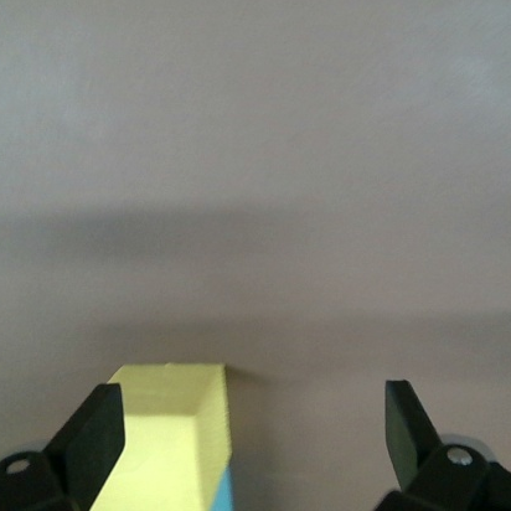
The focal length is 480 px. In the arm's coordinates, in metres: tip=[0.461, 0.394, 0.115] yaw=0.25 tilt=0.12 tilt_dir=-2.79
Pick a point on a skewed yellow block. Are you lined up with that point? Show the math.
Skewed yellow block: at (173, 464)
Where the gripper would land: (290, 289)
Error right in the picture: about -0.052 m
Error up in the picture: about -0.070 m
Picture right, in the arm's axes = (cos(yaw), sin(yaw)) = (cos(0.25), sin(0.25)) = (0.969, 0.247)
Picture up, in the arm's axes = (-sin(yaw), cos(yaw)) = (-0.247, 0.969)
Move = error right * picture right + error up * picture up = -0.052 * (0.969, 0.247) + (-0.070) * (-0.247, 0.969) = (-0.033, -0.081) m
New position = tip + move = (0.461, 0.394) + (-0.033, -0.081) = (0.428, 0.313) m
Length of the move = sqrt((-0.033)^2 + (-0.081)^2) = 0.087 m
Lined up (within 0.02 m)? 0.087 >= 0.02, so no
